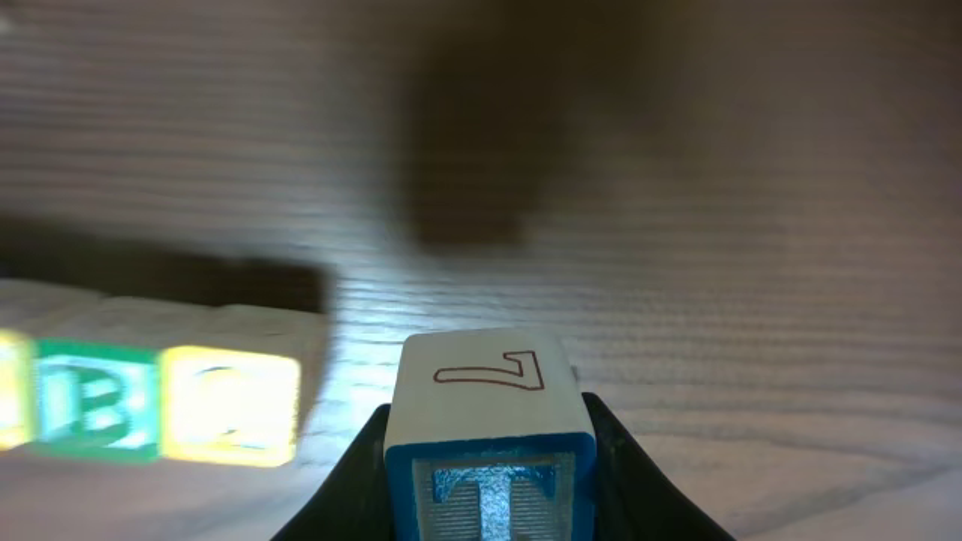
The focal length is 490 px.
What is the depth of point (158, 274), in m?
0.136
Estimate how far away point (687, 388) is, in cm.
15.5
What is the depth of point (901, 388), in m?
0.160
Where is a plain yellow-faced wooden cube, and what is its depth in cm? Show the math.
Position in the image: (229, 389)
Edge pixels: (161, 401), (297, 411)
Size in pixels = sqrt((297 - 161)^2 + (411 - 401)^2) = 136 px
True size ≈ 3.2 cm
Depth = focal length * true size / size in pixels = 490 * 3.2 / 136 = 11.5 cm
